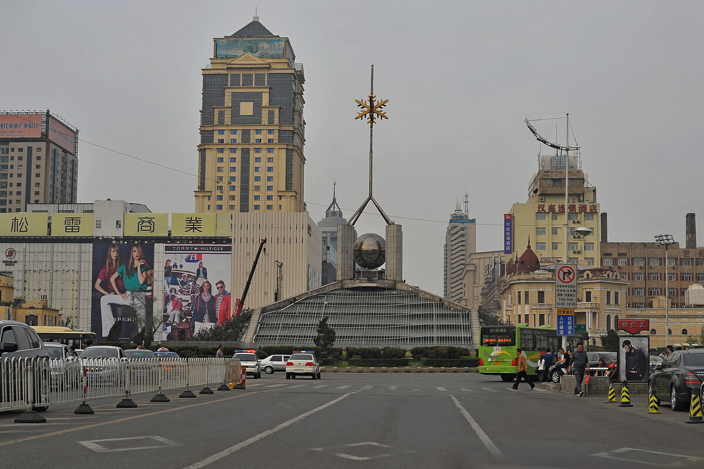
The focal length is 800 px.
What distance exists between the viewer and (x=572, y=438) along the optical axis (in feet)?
44.5

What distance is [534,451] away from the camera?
11.4 m

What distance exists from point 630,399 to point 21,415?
19.5 m

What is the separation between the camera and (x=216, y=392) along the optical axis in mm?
27109

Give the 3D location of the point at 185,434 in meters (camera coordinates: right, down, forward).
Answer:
(-2.77, 3.32, 13.29)

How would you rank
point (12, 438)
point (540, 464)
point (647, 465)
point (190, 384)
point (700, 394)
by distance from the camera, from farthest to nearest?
1. point (190, 384)
2. point (700, 394)
3. point (12, 438)
4. point (647, 465)
5. point (540, 464)

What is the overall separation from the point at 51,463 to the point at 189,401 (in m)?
12.2

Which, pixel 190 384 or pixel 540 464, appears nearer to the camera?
pixel 540 464

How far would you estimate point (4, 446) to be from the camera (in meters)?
11.5

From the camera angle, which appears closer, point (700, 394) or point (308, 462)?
point (308, 462)

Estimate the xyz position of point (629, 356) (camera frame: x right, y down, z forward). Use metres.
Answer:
(9.49, 4.19, 27.45)

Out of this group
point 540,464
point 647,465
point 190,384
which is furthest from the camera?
point 190,384

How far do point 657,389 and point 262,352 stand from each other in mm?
47142

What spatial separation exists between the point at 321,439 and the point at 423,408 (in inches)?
325

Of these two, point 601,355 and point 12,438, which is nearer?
point 12,438

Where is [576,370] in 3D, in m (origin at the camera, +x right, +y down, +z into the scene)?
(8.03, 4.85, 28.62)

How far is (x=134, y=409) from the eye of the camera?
18.7 meters

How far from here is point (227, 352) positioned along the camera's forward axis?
7012cm

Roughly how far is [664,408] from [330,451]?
47.4 feet

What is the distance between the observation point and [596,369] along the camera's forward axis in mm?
36031

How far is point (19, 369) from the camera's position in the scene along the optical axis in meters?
16.3

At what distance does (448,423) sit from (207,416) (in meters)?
5.05

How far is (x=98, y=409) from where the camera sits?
18703mm
